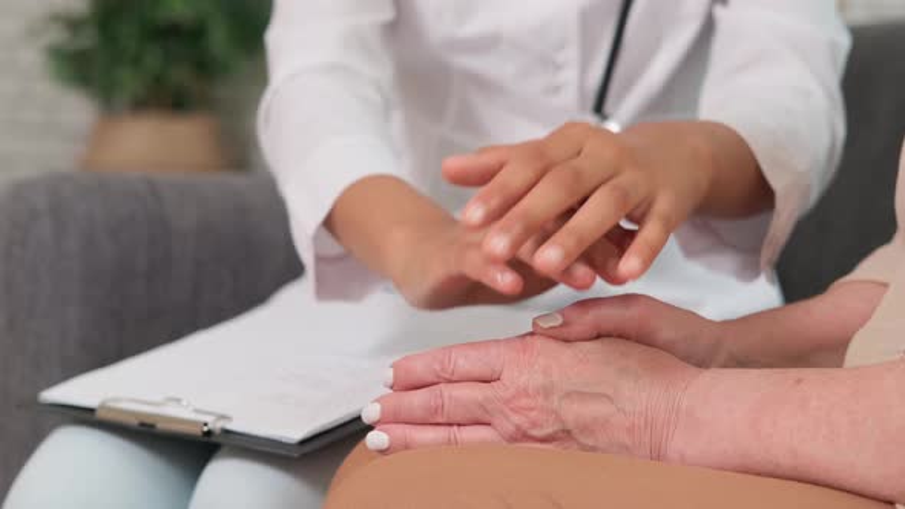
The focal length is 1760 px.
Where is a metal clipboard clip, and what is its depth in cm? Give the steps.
Location: (163, 416)
Edges: (97, 408), (227, 423)
Size in the image = sqrt((227 - 97)^2 + (423 - 408)^2) = 131 px
True size ≈ 7.3 cm
Depth = focal length * true size / size in the image = 1760 * 7.3 / 131 = 98.1 cm
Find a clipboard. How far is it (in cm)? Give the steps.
Location: (273, 370)
Edges: (48, 407), (536, 310)
Size in the image = sqrt((536 - 48)^2 + (407 - 310)^2) = 498 px
True size ≈ 29.6 cm
Depth = focal length * true size / size in the image = 1760 * 29.6 / 498 = 104.6 cm
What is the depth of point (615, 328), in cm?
86.3
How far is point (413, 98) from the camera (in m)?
1.272
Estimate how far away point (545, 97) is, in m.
1.213
